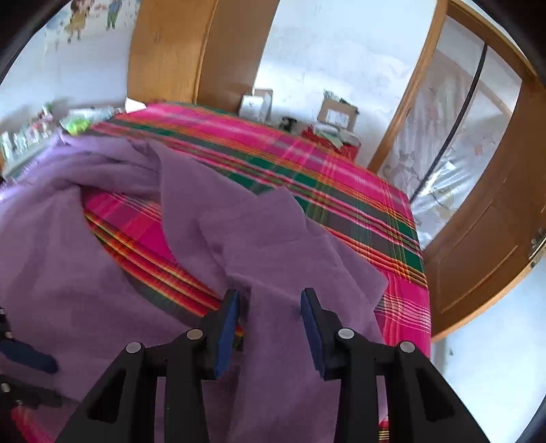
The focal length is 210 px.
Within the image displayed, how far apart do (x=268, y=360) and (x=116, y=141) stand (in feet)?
1.21

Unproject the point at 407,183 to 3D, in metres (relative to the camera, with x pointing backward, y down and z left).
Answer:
(-1.331, -0.431, -1.057)

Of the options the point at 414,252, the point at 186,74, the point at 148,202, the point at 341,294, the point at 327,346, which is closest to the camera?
the point at 327,346

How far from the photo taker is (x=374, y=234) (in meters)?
0.28

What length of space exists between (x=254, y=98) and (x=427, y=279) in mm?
1747

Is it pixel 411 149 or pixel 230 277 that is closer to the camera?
pixel 230 277

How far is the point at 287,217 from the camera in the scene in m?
0.21

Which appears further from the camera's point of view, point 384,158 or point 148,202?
point 384,158

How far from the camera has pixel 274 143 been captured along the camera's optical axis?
415mm

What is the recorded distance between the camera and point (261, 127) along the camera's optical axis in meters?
0.48

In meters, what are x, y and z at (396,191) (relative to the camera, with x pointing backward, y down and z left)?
(-0.424, -0.113, -0.297)

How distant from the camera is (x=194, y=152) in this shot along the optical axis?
0.32 m

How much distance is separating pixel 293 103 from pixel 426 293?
4.478 ft

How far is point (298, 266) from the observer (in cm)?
17.6

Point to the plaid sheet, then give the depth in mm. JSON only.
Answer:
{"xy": [307, 163], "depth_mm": 384}

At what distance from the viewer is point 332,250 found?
0.621 ft

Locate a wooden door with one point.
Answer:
[478, 256]

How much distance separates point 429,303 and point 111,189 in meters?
0.44

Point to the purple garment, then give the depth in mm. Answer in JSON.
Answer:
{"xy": [273, 245], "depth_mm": 191}

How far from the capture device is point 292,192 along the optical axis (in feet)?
0.98
